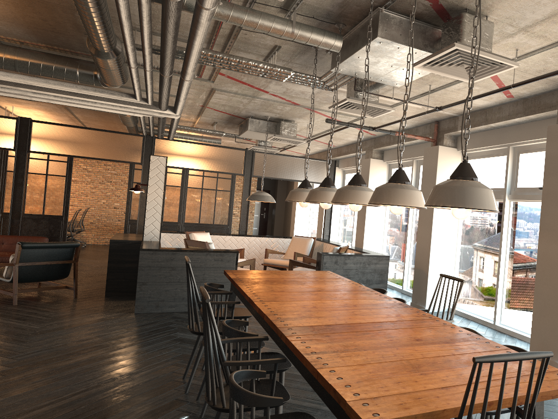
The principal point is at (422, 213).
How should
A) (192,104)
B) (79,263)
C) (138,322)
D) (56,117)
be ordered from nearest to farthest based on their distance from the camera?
(138,322) < (192,104) < (79,263) < (56,117)

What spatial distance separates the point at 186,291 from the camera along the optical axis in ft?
19.8

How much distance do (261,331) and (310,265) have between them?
7.24 feet

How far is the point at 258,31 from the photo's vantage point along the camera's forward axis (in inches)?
166

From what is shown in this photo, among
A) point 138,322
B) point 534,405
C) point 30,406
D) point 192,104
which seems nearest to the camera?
point 534,405

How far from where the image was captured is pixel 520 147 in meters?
6.39

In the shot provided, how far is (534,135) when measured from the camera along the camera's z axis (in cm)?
594

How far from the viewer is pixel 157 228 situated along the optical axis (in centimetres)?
685

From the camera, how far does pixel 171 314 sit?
19.2ft

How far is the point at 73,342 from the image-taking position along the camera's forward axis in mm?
4463

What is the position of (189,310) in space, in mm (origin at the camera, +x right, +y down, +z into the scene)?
(-1855, 770, 3617)

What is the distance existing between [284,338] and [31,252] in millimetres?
5447

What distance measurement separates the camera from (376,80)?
4.64 metres

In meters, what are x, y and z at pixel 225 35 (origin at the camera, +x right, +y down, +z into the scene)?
(-1.91, -1.72, 4.38)

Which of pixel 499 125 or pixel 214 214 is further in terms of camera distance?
pixel 214 214

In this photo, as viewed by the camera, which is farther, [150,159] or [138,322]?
[150,159]

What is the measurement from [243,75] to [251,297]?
340cm

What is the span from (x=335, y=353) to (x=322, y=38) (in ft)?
8.44

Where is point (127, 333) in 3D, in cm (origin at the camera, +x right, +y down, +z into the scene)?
(-319, 129, 489)

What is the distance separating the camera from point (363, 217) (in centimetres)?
976

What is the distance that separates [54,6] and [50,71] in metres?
1.45

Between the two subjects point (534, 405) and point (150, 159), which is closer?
point (534, 405)

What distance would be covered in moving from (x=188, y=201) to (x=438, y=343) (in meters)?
9.90
